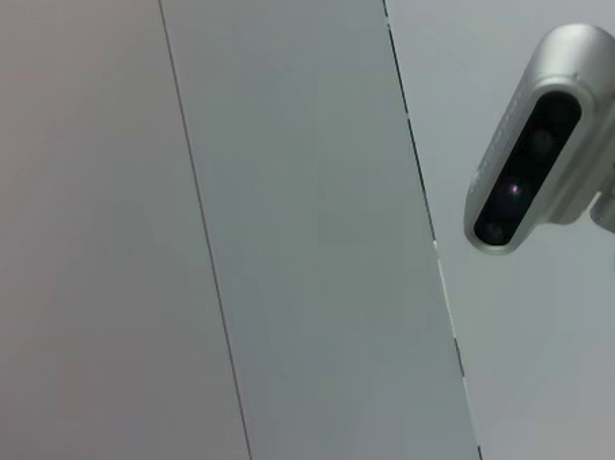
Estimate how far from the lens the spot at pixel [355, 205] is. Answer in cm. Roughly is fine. 82 cm
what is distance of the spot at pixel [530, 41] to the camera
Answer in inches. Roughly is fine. 34 in
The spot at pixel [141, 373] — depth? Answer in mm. 541 mm
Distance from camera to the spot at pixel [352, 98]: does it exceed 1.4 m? no
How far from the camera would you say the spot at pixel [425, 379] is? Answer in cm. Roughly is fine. 88 cm
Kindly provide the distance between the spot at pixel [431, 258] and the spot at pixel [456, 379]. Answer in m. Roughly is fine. 0.14 m
